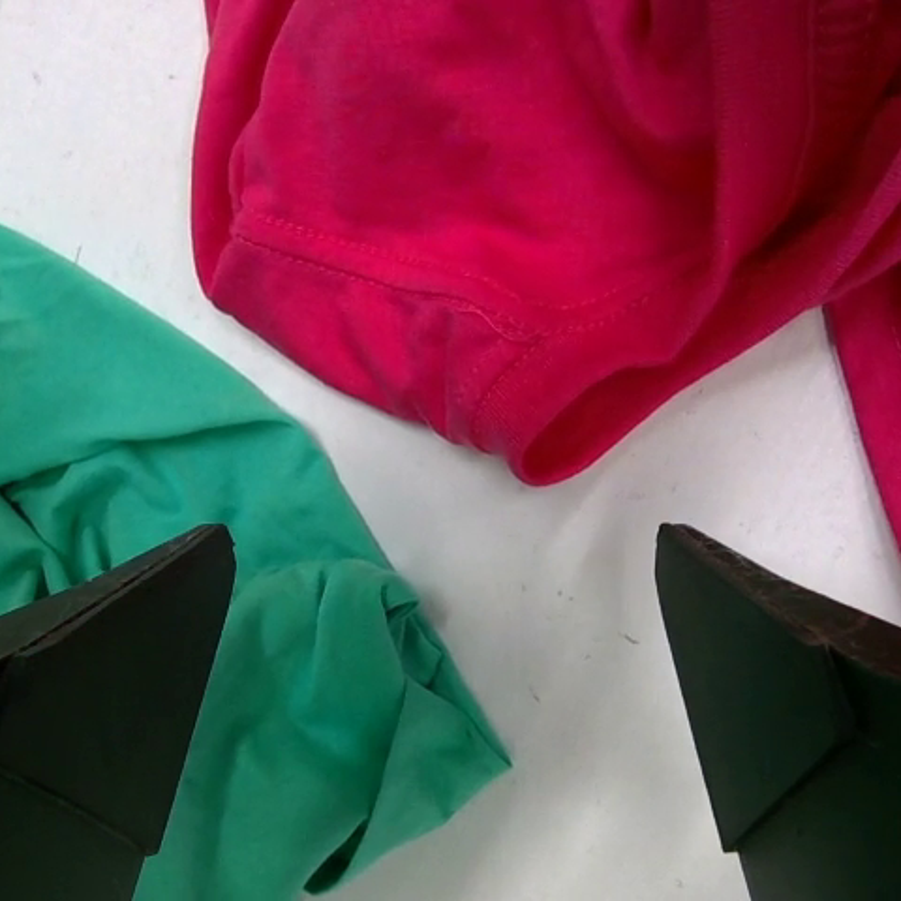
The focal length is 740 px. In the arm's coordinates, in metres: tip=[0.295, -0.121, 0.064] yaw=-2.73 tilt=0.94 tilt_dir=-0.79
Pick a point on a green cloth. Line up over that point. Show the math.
Green cloth: pixel (51, 432)
Spot straight below the gripper: (528, 515)
Error right in the picture ≈ -0.166 m
Error up in the picture ≈ 0.021 m
Picture right, in the arm's axes = (cos(yaw), sin(yaw)) = (cos(-2.73), sin(-2.73)) = (-0.916, -0.400)
Picture up, in the arm's axes = (-sin(yaw), cos(yaw)) = (0.400, -0.916)
Move = error right × picture right + error up × picture up = -0.166 × (-0.916, -0.400) + 0.021 × (0.400, -0.916) = (0.160, 0.047) m
Target = tip + move = (0.295, -0.121) + (0.160, 0.047) = (0.455, -0.074) m
Distance to move = √(0.160² + 0.047²) = 0.167 m
Lined up already (within 0.02 m)? 0.167 ≥ 0.02, so no
